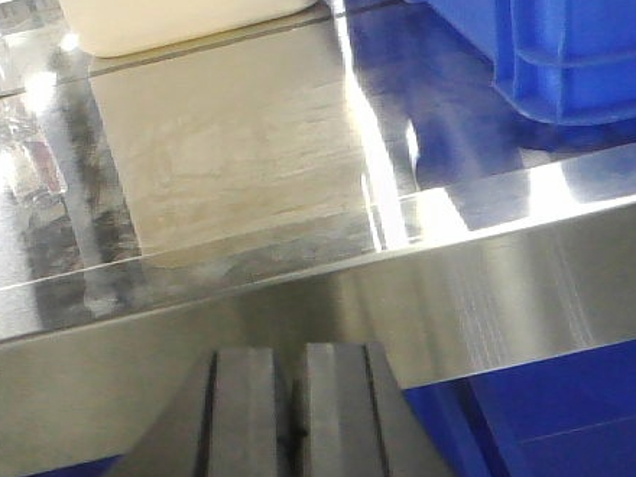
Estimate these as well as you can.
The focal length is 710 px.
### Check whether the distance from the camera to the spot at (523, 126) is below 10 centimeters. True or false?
false

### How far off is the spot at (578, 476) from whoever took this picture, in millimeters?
Maybe 956 millimeters.

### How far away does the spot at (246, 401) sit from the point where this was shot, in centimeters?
It's roughly 9.7 centimeters from the lens.

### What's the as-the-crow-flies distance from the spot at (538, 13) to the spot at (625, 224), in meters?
Close to 0.121 meters.

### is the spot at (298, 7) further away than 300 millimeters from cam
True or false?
true

